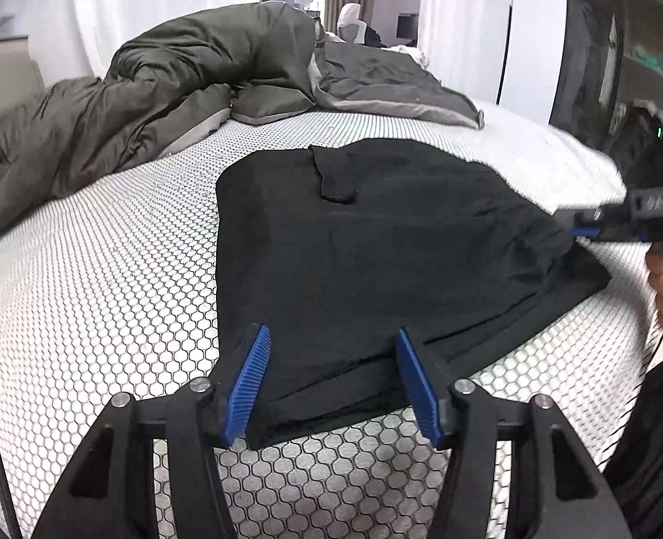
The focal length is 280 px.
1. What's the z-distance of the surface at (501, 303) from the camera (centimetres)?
Approximately 17.3 centimetres.
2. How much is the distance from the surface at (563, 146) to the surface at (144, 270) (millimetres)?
Approximately 1081 millimetres.
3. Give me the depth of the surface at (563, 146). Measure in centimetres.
Approximately 62.1 centimetres.
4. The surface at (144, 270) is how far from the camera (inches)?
Approximately 9.3 inches.
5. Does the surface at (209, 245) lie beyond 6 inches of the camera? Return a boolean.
True
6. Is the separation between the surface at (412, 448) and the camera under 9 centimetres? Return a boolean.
False
